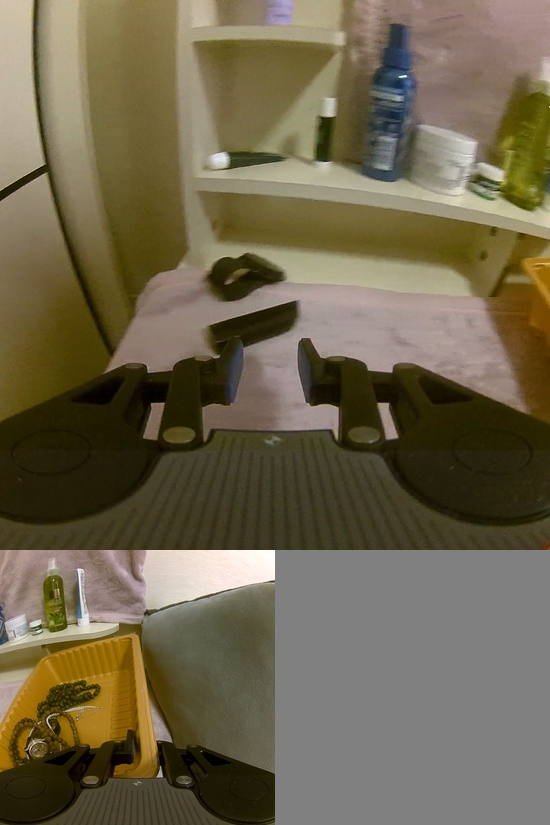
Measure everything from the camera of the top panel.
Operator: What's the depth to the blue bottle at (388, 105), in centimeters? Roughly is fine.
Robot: 23 cm
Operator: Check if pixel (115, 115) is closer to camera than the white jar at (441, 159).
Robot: no
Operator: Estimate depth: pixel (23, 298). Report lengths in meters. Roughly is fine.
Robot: 0.28 m
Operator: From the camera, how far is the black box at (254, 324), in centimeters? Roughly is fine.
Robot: 23 cm
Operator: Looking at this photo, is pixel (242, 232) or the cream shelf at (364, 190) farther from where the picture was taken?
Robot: pixel (242, 232)
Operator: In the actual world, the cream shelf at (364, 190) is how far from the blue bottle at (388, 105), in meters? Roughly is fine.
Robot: 0.08 m
